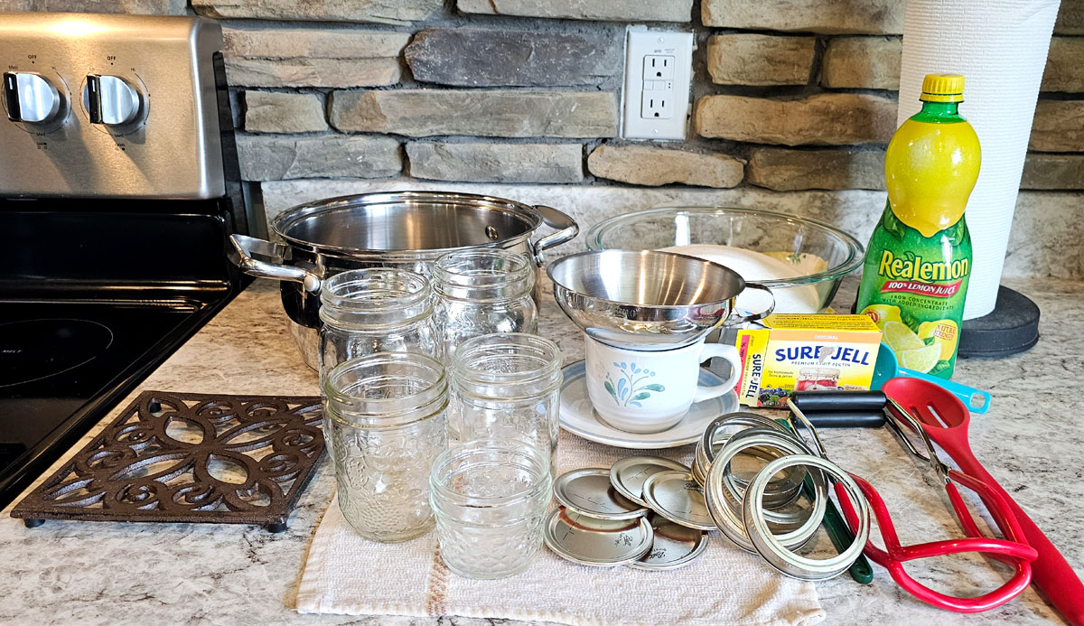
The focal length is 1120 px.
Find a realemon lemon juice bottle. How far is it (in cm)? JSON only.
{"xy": [925, 232], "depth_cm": 88.3}
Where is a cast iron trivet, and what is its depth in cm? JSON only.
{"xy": [189, 462], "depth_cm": 76.7}
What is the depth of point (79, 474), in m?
0.75
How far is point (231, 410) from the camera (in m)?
0.83
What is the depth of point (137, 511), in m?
0.72
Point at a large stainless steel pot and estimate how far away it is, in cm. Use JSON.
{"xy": [386, 240], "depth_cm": 100.7}
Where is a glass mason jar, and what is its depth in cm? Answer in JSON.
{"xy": [386, 441], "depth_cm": 73.3}
